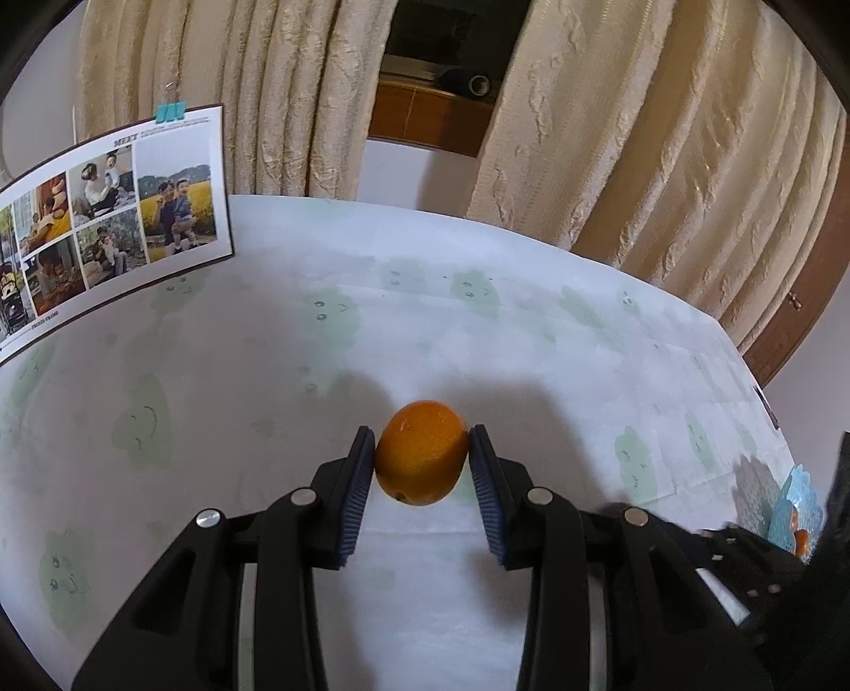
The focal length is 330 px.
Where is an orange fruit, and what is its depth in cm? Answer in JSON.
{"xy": [423, 447], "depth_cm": 11.1}
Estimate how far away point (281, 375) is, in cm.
18.8
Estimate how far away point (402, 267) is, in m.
0.30
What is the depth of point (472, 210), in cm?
51.7
